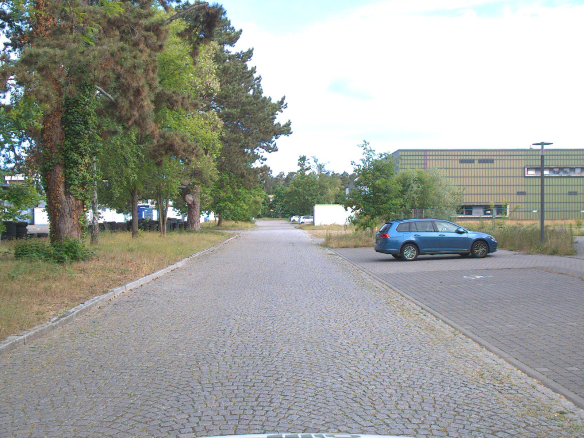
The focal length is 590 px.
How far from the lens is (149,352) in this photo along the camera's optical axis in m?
6.84

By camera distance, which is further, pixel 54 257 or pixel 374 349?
pixel 54 257

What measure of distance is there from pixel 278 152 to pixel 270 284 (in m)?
34.4

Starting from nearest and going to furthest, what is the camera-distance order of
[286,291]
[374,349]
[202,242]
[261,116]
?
[374,349] → [286,291] → [202,242] → [261,116]

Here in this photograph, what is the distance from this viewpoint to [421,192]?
69557 mm

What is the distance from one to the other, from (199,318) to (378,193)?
86.0 feet

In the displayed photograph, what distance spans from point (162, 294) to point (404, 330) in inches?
219

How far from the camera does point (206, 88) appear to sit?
104 feet

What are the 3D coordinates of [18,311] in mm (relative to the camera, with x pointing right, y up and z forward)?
(-4035, -1308, 8644)

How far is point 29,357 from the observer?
6850 mm

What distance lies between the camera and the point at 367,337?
25.6ft

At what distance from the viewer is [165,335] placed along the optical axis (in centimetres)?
782

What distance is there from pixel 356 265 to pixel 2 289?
12.6 m

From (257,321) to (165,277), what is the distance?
7864 mm

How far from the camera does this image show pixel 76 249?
15.2 meters

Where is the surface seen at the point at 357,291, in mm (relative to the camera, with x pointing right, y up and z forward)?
(1423, -1498, 12801)

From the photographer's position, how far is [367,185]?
32800mm

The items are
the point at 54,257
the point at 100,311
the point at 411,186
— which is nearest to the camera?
the point at 100,311

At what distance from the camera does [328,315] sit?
951 cm

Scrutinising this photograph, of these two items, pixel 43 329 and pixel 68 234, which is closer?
pixel 43 329

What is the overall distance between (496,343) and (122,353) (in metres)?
4.78

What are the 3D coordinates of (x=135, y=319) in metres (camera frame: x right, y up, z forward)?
(-2.46, -1.50, 9.23)

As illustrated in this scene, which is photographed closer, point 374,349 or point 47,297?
point 374,349
